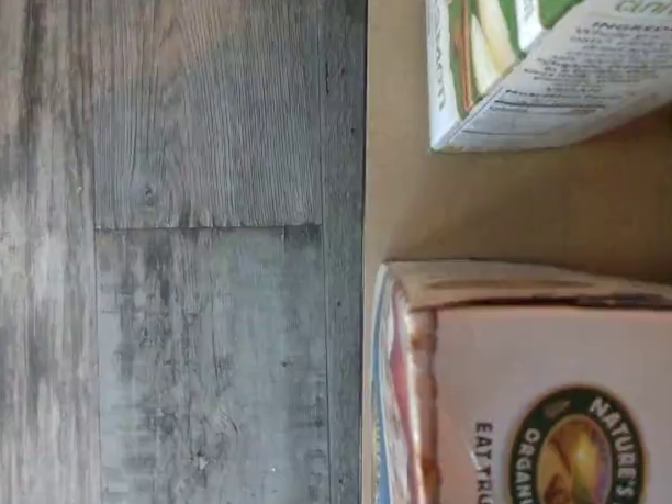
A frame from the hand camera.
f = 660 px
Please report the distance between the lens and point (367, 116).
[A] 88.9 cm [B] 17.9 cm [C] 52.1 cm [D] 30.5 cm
D
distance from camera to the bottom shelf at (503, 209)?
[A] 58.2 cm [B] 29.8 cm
B
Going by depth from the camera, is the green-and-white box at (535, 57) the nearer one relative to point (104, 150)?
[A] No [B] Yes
B
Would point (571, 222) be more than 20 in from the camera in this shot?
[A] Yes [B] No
B
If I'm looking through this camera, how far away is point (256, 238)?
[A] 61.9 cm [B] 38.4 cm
B
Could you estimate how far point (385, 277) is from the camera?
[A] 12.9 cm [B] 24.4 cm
B
